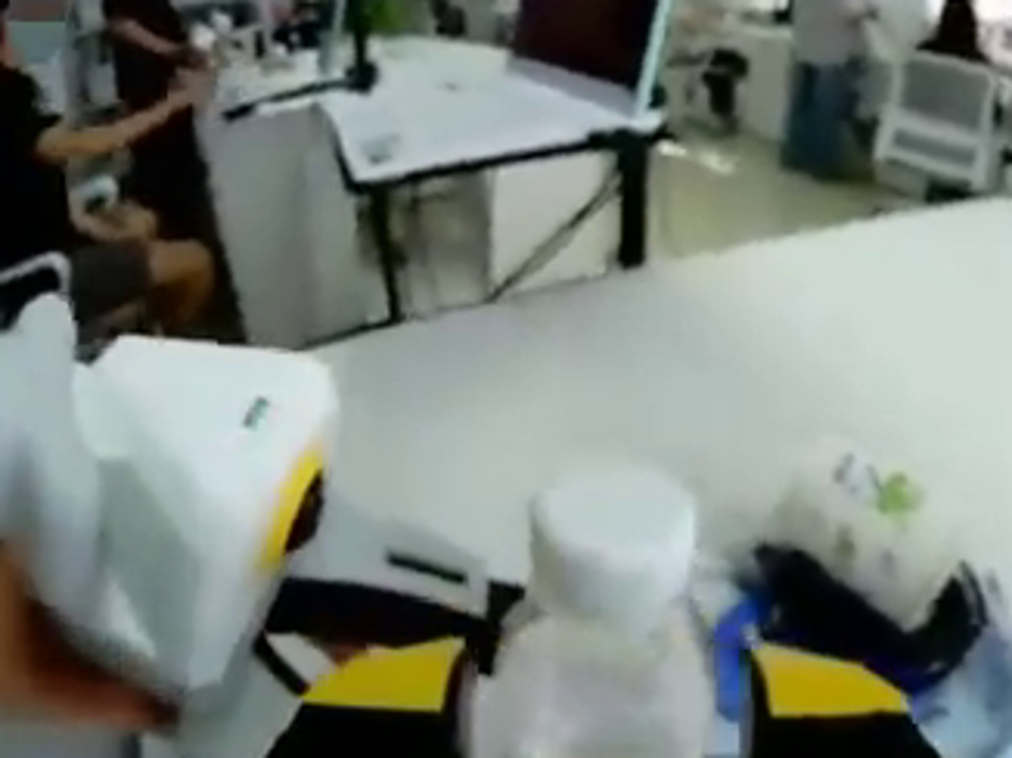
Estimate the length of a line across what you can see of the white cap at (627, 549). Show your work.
Physical size ≈ 3.1 cm
Edges: (532, 549), (693, 549)
Size in pixels = 693 − 532 = 161 px
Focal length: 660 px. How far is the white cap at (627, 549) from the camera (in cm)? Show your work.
Distance from the camera = focal length × physical size ÷ size in pixels = 660 × 3.1 ÷ 161 = 12.7 cm
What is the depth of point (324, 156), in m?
1.568
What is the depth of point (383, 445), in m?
0.405
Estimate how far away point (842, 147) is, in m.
3.382
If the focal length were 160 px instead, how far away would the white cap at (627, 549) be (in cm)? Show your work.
Distance from the camera = focal length × physical size ÷ size in pixels = 160 × 3.1 ÷ 161 = 3.1 cm
